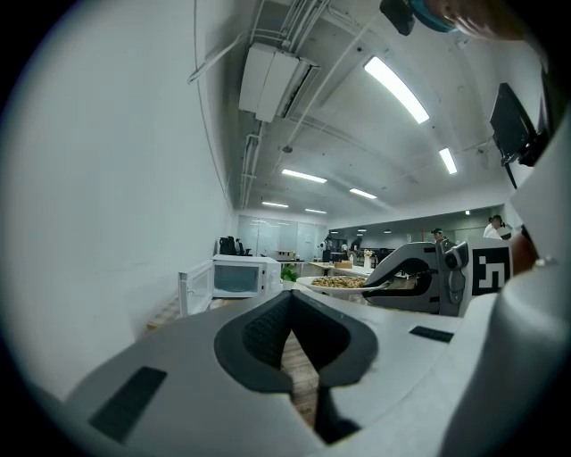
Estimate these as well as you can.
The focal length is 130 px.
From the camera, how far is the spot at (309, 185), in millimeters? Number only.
4749

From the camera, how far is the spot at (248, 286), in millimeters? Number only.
861

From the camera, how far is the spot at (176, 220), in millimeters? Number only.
787

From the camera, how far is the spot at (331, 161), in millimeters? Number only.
3285

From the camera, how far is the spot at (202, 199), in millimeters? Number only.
1312

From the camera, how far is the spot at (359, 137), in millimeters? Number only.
2104

